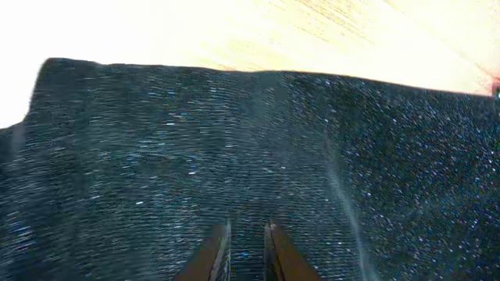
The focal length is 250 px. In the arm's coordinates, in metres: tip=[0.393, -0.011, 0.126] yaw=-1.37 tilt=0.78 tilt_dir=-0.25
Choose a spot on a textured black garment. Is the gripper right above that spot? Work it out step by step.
Textured black garment: pixel (151, 151)
Where the gripper would land: (186, 213)
Error right in the image ≈ -0.032 m
Error up in the image ≈ 0.051 m
Image right, in the arm's axes = (cos(yaw), sin(yaw)) = (cos(-1.37), sin(-1.37)) = (0.199, -0.980)
Image up, in the arm's axes = (-sin(yaw), cos(yaw)) = (0.980, 0.199)
Move = error right * image right + error up * image up = -0.032 * (0.199, -0.980) + 0.051 * (0.980, 0.199) = (0.044, 0.042) m
New position = tip + move = (0.393, -0.011) + (0.044, 0.042) = (0.437, 0.031) m
Distance to move = sqrt(0.044^2 + 0.042^2) = 0.061 m
Lined up (within 0.02 m)? 0.061 >= 0.02, so no
